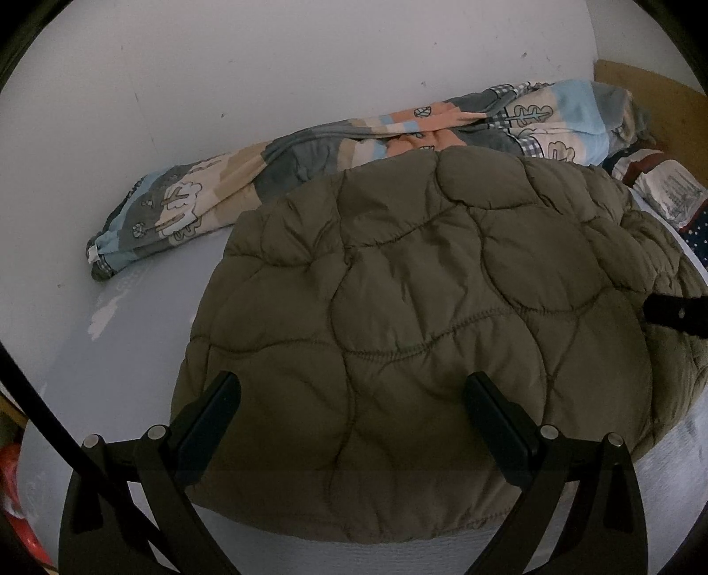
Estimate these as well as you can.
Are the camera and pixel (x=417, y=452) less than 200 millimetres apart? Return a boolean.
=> True
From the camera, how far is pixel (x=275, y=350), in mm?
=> Approximately 159 millimetres.
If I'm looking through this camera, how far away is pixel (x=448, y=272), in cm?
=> Approximately 15.2 centimetres.
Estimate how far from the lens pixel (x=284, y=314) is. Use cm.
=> Approximately 17.7 centimetres.
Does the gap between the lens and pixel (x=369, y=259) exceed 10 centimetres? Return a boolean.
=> True
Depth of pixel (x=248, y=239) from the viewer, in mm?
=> Approximately 250 millimetres.
